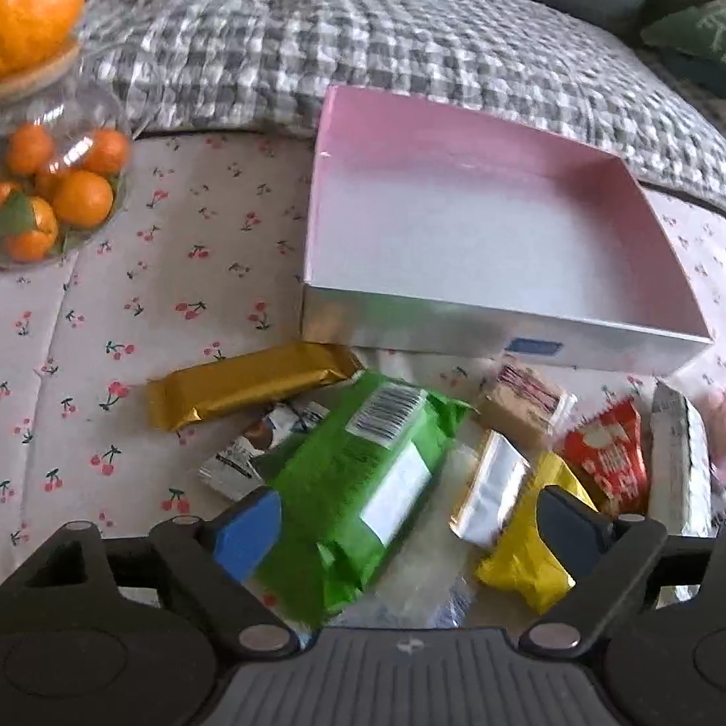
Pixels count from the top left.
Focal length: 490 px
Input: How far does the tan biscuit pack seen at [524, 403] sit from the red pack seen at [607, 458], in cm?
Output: ~4.9 centimeters
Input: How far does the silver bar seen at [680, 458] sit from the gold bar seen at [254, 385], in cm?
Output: ~21.2 centimeters
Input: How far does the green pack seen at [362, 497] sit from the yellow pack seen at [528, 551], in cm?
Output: ~6.7 centimeters
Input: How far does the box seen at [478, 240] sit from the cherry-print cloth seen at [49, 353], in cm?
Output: ~27.8 centimeters
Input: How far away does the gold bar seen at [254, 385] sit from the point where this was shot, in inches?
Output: Looks like 8.8 inches.
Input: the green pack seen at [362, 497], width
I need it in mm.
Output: The green pack seen at [362, 497]: about 51 millimeters.
